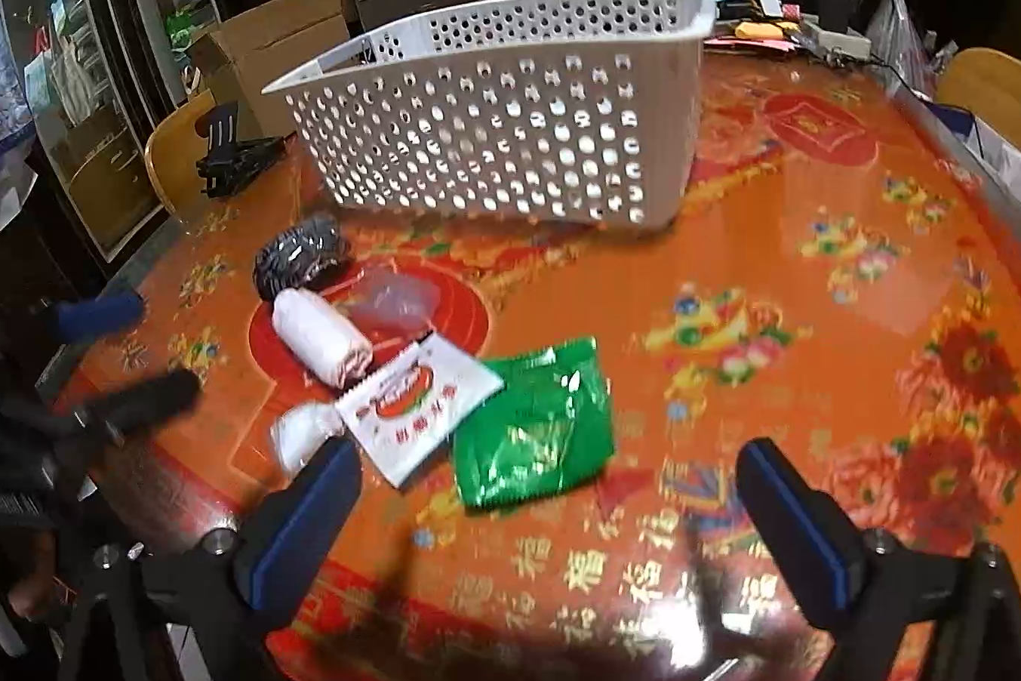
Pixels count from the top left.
Of the packet and the basket, the one nearer the lens is the packet.
The green foil pouch is roughly 6cm across.
The estimated depth of the green foil pouch from the camera is 17cm.
Between the packet at pixel (419, 401) and the green foil pouch at pixel (536, 427), the distance is 6cm.
